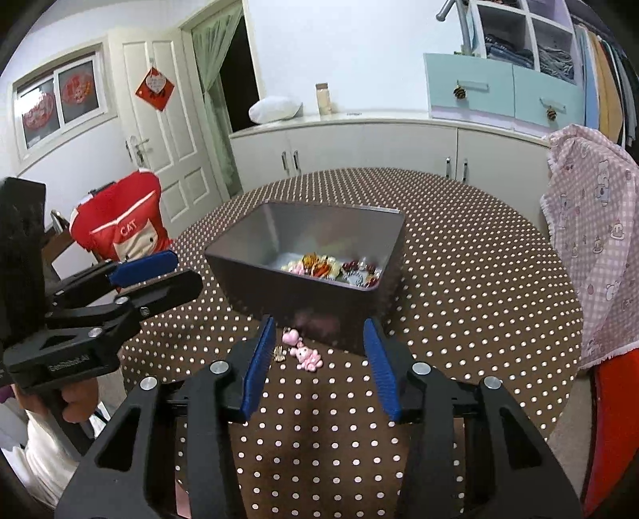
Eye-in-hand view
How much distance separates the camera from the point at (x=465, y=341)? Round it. 15cm
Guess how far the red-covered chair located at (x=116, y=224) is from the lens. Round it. 72cm
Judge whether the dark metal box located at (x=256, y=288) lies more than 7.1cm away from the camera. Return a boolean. true
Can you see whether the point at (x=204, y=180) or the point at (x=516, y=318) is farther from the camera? the point at (x=204, y=180)
